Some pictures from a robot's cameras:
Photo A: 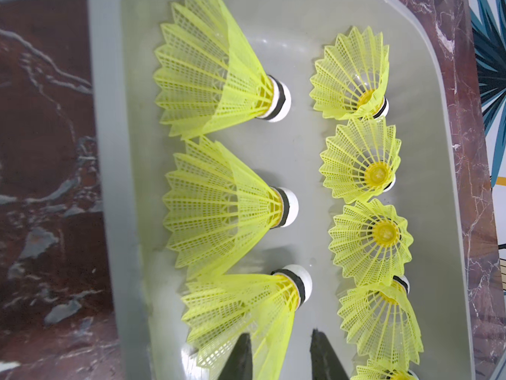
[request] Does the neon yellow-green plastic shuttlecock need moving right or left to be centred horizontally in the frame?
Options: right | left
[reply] left
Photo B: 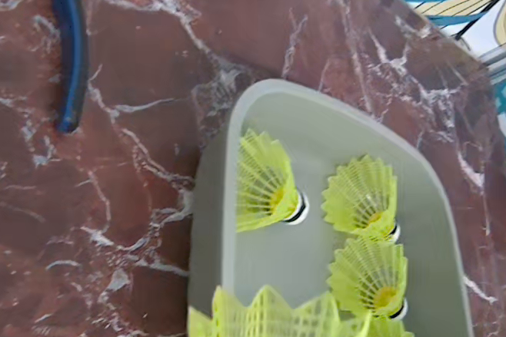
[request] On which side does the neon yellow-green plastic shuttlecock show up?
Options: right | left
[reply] right
